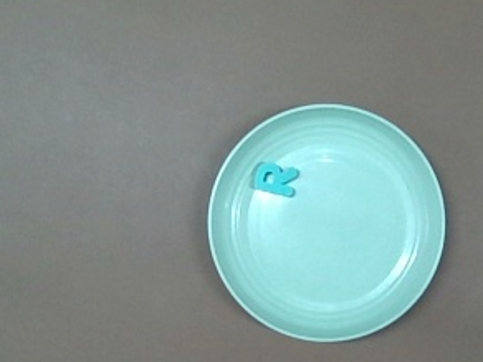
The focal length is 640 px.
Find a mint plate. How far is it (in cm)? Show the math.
Location: (353, 253)
Endpoints: (207, 223), (445, 223)
Apparent size = 445 - 207 = 238 px
Actual size ~ 20.1 cm
Depth = focal length * actual size / apparent size = 640 * 20.1 / 238 = 54.1 cm
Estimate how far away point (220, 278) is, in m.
0.57
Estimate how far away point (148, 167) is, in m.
0.56
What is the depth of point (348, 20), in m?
0.55
